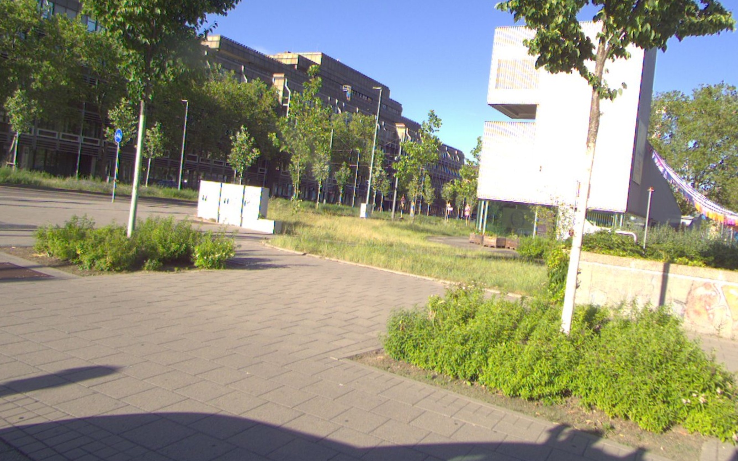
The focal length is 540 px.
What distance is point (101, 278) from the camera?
7.52 m

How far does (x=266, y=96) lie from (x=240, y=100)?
7.62 metres

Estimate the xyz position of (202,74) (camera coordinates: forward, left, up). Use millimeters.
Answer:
(9490, 2780, 2547)

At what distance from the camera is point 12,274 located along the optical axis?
7291 mm

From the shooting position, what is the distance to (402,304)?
7.60m

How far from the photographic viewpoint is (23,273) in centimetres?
744

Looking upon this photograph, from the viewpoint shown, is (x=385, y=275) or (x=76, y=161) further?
(x=76, y=161)

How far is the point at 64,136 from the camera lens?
6842 centimetres

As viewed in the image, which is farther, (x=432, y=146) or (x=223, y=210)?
(x=432, y=146)

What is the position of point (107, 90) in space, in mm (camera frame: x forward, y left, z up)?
(62266, 28070, 14726)

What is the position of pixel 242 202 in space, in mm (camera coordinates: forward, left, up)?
(19758, 4379, 945)

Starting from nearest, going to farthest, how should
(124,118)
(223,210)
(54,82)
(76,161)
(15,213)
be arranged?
(15,213), (223,210), (124,118), (54,82), (76,161)

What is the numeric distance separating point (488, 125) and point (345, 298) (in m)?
29.7

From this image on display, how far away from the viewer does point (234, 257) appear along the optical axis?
8.92 m

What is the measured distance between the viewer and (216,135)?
7239 cm

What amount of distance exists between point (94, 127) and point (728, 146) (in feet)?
254

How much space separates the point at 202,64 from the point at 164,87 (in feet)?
2.71

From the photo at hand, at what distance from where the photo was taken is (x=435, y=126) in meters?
37.6

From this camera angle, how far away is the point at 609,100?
500cm

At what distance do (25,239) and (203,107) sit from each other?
226 ft

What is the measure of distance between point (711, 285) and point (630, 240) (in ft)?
15.5

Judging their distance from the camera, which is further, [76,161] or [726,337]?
[76,161]

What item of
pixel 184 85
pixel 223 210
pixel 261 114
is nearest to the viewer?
pixel 184 85
